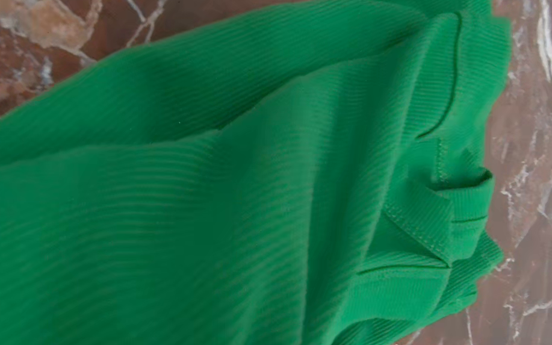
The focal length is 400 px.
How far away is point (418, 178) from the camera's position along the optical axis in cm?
21.4

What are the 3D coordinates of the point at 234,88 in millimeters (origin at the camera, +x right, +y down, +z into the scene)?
(-16, -27, 143)

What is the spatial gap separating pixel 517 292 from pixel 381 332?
0.605ft

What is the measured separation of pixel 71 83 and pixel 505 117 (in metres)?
0.272

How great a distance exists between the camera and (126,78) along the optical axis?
0.400 feet

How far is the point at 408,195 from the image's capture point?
0.206 meters

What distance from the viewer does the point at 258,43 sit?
5.86 inches

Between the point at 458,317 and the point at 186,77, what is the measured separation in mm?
256

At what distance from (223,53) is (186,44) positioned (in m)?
0.013

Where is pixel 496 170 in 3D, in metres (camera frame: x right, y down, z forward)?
(0.137, 0.000, 0.299)

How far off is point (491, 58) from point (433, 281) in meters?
0.107

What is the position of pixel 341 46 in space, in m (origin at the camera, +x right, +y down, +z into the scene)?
(0.023, -0.046, 0.170)

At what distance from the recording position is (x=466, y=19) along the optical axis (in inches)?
8.31

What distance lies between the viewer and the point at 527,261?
1.161 feet

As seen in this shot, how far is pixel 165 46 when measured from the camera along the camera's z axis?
0.429ft

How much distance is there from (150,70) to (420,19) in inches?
4.90

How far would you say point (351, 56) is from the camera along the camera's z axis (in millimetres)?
172

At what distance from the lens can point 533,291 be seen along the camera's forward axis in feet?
1.216
